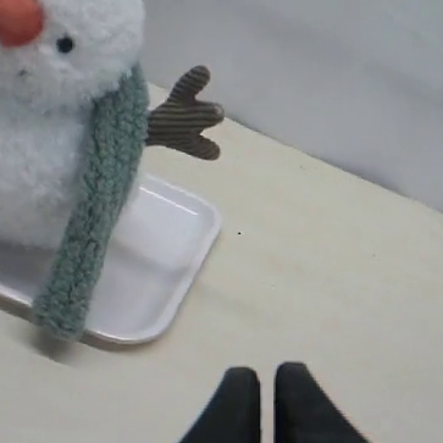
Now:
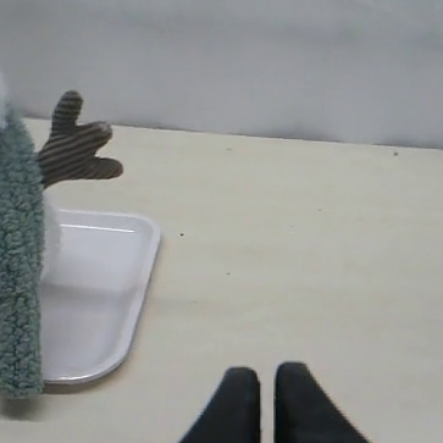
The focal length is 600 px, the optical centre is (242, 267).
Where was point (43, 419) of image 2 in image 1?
[74, 366]
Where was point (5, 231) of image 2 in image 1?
[100, 174]
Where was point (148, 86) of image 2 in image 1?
[244, 82]
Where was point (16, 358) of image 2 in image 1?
[69, 299]
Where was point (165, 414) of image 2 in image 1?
[185, 400]
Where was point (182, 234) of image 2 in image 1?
[239, 233]
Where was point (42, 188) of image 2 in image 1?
[143, 146]
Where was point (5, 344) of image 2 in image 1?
[63, 282]
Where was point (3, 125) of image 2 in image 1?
[128, 74]
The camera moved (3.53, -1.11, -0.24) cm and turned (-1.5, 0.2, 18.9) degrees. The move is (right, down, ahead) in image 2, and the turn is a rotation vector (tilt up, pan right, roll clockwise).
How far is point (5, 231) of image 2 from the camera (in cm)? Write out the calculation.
Same point in image 1: (100, 174)
Lens distortion: small
With the camera's turn undone = (100, 174) rotated by (1.5, -0.2, -18.9) degrees = (72, 210)
Disparity in x = 72 - 5 = 67 px
Pixels from centre = 72 - 242 = -170 px
Depth = (focal length × move right - pixels from centre × move ahead) / disparity = (600 × 3.53 - (-170) × (-0.24)) / 67 = (2118 - 40.8) / 67 = 2077.2 / 67 = 31.0 cm
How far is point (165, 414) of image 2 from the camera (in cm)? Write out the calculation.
Same point in image 1: (185, 400)
Lens distortion: small
With the camera's turn undone = (185, 400) rotated by (1.5, -0.2, -18.9) degrees = (227, 395)
Disparity in x = 227 - 165 = 62 px
Pixels from centre = 227 - 242 = -15 px
Depth = (focal length × move right - pixels from centre × move ahead) / disparity = (600 × 3.53 - (-15) × (-0.24)) / 62 = (2118 - 3.6) / 62 = 2114.4 / 62 = 34.1 cm
